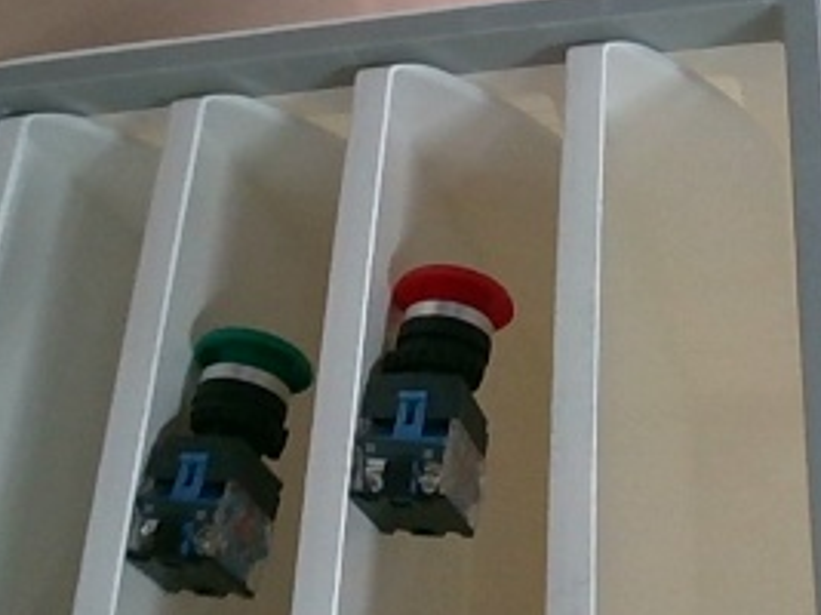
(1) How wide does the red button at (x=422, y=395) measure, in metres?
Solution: Approximately 0.035 m.
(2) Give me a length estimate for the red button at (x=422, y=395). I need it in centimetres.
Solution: Estimated 8.0 cm.
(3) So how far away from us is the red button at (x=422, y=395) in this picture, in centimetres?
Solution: Maybe 33.8 cm.
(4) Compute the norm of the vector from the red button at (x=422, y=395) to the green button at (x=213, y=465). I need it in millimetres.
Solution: It's about 64 mm.
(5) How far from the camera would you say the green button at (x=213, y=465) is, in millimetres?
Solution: Somewhere near 343 mm.
